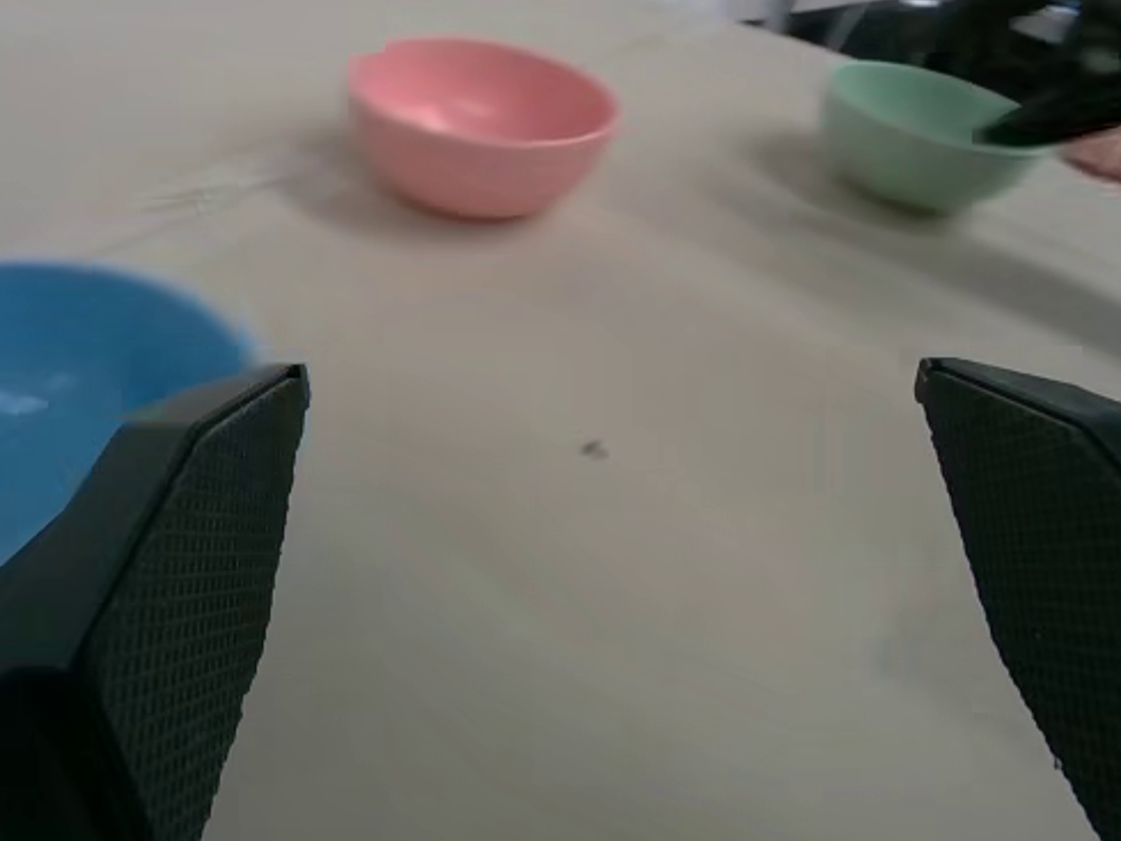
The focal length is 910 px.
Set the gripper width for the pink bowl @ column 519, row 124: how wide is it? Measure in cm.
Just about 11.1 centimetres.
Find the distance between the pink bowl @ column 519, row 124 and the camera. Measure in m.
Somewhere near 0.486 metres.
